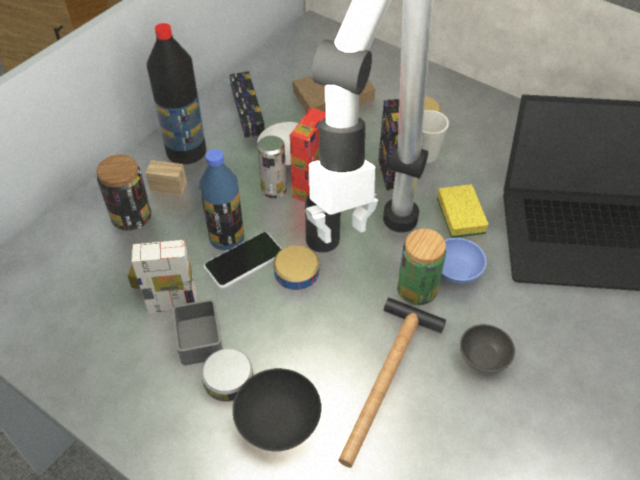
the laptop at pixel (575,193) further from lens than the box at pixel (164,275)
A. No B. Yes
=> B. Yes
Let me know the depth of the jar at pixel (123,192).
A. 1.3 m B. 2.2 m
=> A. 1.3 m
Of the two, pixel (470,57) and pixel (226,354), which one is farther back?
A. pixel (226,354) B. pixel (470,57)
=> B. pixel (470,57)
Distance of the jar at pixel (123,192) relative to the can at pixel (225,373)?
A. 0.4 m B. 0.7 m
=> A. 0.4 m
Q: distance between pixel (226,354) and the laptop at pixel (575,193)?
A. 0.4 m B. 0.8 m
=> B. 0.8 m
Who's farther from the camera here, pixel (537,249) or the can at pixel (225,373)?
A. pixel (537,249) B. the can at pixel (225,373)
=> A. pixel (537,249)
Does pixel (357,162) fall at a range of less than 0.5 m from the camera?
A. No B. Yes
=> A. No
